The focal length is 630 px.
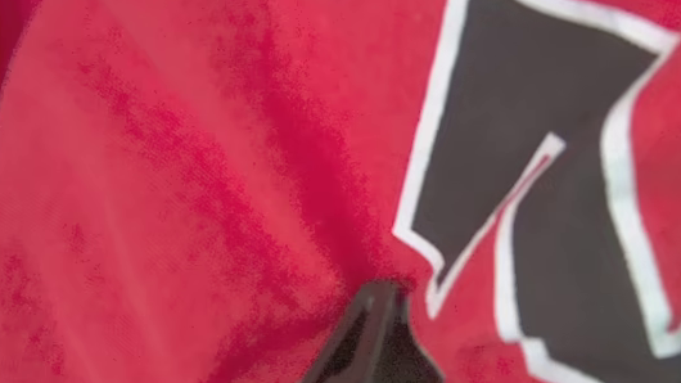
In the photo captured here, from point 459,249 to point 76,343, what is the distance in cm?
7.9

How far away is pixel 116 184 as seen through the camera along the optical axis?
118 millimetres

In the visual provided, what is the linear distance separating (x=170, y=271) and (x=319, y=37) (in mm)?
46

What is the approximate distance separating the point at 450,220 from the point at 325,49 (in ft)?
0.111

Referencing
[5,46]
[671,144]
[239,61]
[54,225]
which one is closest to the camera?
[671,144]

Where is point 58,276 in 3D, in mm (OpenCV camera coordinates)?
(-52, 17, 130)

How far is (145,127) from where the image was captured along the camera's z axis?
119 millimetres

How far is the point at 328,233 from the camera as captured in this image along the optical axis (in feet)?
0.346

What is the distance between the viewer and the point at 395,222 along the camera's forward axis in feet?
0.328

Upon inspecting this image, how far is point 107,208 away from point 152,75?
2.5cm

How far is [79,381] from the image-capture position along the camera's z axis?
0.424ft

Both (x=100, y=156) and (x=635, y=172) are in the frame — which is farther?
(x=100, y=156)

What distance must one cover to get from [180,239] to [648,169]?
0.079m

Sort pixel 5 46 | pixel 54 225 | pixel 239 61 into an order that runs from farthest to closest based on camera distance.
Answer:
pixel 5 46, pixel 54 225, pixel 239 61

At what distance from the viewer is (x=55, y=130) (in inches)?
5.04

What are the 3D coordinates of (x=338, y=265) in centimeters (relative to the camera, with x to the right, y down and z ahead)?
(0.0, 1.2, 10.5)

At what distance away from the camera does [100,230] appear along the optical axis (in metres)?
0.123

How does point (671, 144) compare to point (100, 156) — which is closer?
point (671, 144)

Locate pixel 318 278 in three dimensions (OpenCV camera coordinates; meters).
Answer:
(-0.004, 0.014, 0.106)

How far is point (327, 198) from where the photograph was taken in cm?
10.6

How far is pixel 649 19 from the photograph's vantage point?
0.071 meters

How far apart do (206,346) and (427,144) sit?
51mm

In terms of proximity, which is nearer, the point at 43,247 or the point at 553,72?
the point at 553,72
